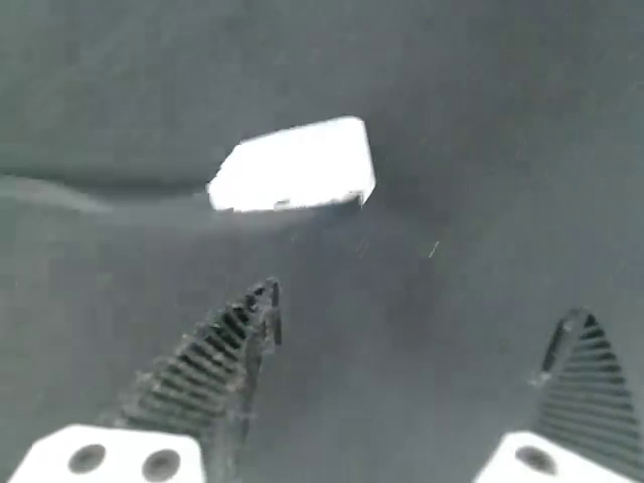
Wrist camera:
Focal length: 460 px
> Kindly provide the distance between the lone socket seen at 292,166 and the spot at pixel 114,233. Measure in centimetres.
7.6 centimetres
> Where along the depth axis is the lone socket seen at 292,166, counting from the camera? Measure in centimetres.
17.8 centimetres
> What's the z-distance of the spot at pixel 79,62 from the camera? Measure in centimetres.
16.2 centimetres
